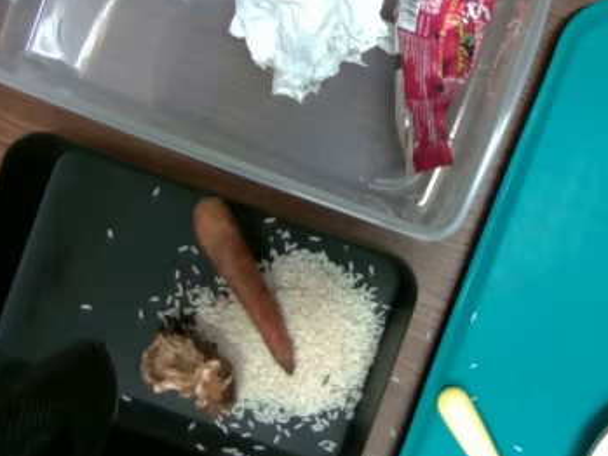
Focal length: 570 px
**Question:** how much further does the gripper need to advance to be level with the black tray located at (49, 265)
Roughly is fine.
**Answer:** Approximately 0.24 m.

**Question:** How much further along its pointing direction must the tool tip go to reach the level of the brown sausage located at (216, 227)? Roughly is fine.
**Answer:** Approximately 0.24 m.

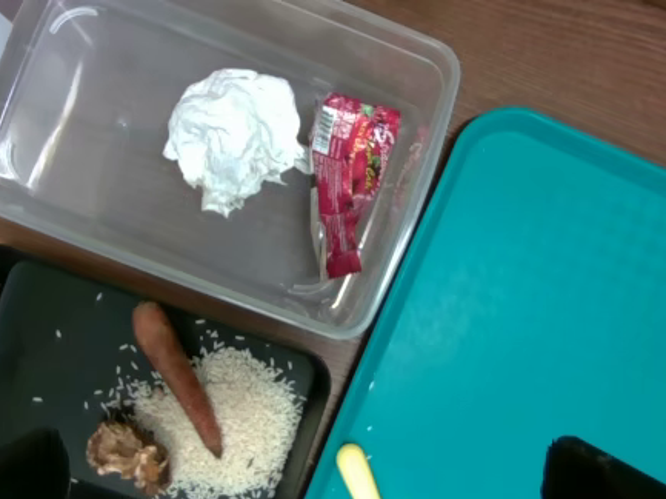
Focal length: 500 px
**Question:** how much further does the gripper need to advance to be level with the red-and-white wrapper located at (356, 128)
Roughly is fine.
**Answer:** Approximately 0.31 m.

**Question:** How much further along its pointing direction must the tool tip go to reach the level of the shallow black tray located at (3, 362)? Roughly is fine.
**Answer:** Approximately 0.24 m.

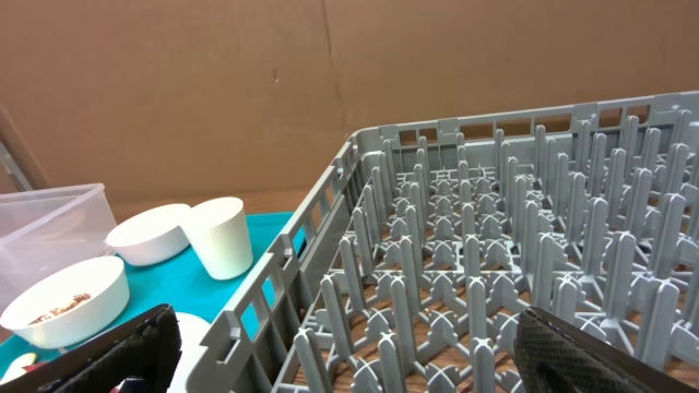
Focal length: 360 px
**Question:** how much further does the gripper need to advance to be level with the small white cup located at (214, 225)
Roughly is fine.
**Answer:** Approximately 0.27 m.

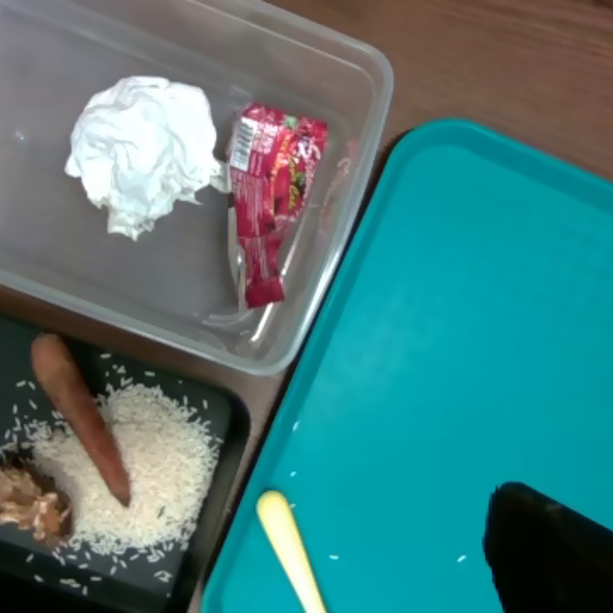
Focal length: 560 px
**Question:** how much further does the gripper need to advance to be level with the smooth brown sausage located at (55, 365)
Roughly is fine.
**Answer:** Approximately 0.23 m.

